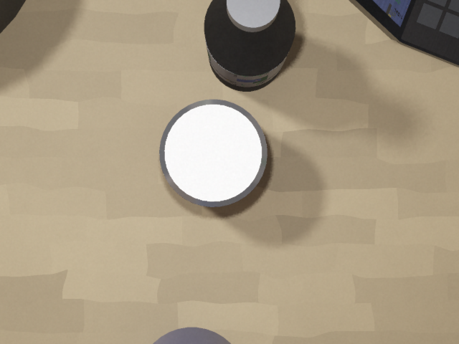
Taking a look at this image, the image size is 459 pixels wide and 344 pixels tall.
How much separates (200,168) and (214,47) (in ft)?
0.280

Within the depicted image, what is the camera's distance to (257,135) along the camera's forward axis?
2.214ft

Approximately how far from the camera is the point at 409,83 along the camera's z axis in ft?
2.577

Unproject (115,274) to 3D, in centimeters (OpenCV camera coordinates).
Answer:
(-9.0, 8.1, 78.4)

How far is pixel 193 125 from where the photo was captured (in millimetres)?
675

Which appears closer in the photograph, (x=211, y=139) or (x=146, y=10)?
(x=211, y=139)

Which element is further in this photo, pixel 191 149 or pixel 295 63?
pixel 295 63

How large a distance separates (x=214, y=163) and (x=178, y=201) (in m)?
0.117

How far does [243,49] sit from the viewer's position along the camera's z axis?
2.025ft

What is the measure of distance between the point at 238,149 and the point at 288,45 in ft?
0.265

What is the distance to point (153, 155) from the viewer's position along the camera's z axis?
30.90 inches

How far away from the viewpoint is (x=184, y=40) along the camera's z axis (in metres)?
0.786

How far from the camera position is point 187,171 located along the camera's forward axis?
2.214 feet

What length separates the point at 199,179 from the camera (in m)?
0.675

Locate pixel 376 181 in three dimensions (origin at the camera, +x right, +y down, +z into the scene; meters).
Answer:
(0.117, 0.008, 0.785)

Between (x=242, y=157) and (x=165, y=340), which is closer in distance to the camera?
(x=242, y=157)

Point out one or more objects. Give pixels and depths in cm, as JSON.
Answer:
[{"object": "can", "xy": [213, 153], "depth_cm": 67.5}]
